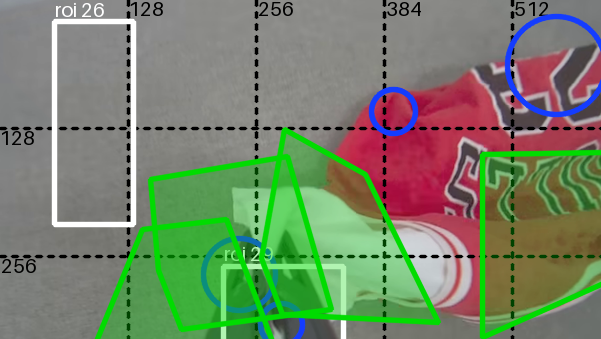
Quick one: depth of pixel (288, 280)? 3.0 inches
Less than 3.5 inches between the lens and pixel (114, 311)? No
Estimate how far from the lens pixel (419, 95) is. 9.6 inches
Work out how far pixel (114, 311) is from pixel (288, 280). 8.2 inches
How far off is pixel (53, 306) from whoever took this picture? 8.4 inches
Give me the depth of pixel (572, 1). 13.8 inches
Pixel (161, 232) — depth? 9.3 inches
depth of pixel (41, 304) 8.4 inches
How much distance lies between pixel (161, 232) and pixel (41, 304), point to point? 4.0 inches
